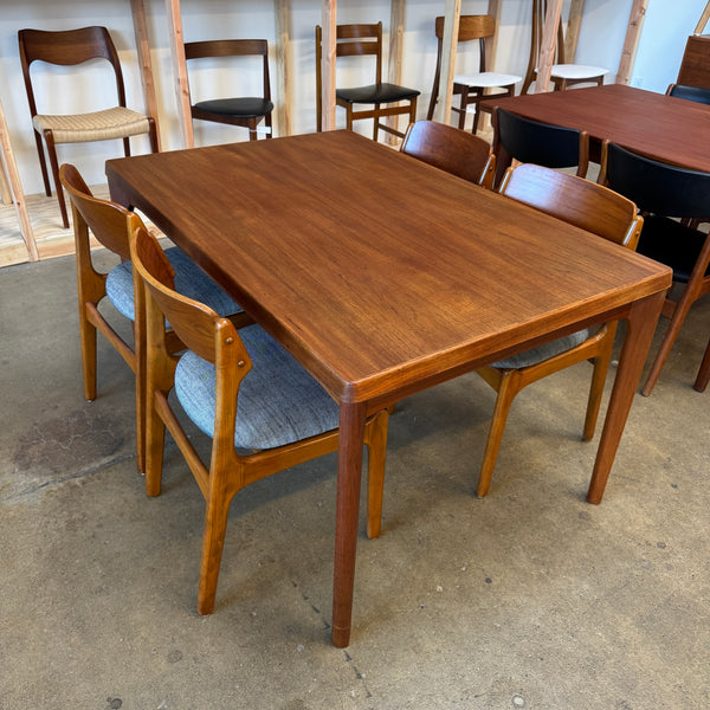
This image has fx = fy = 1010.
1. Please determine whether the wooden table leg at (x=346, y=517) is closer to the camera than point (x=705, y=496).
Yep
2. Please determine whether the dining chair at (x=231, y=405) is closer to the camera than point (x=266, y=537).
Yep
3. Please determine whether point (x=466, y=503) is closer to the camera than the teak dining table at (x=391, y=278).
Nope
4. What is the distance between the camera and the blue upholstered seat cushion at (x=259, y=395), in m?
About 2.633 meters
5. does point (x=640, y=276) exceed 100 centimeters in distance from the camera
Yep
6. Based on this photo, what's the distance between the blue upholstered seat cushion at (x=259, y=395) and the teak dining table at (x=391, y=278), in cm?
About 46.3 centimeters
